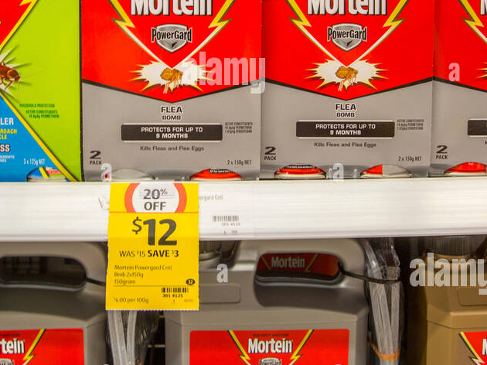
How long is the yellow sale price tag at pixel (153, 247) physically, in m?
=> Approx. 0.078 m.
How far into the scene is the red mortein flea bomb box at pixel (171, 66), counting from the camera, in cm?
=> Approx. 48.4 cm.
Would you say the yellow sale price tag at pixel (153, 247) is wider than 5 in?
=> No.
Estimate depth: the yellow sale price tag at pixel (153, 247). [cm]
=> Approx. 44.9 cm.
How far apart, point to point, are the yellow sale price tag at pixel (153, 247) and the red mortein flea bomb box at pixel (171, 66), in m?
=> Approx. 0.117 m.
